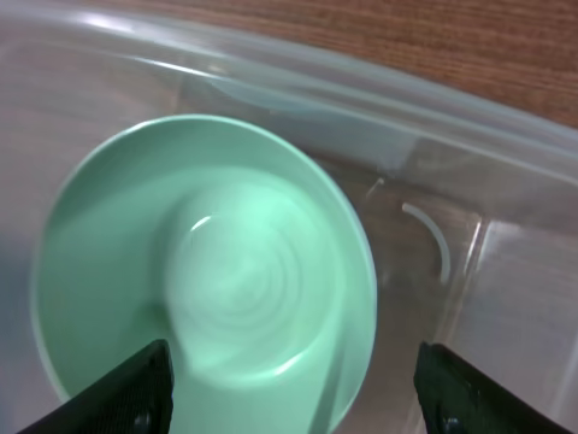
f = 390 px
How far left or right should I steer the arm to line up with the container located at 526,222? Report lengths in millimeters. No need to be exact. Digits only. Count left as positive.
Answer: -96
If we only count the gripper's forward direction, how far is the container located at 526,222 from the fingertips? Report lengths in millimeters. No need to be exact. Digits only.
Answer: 82
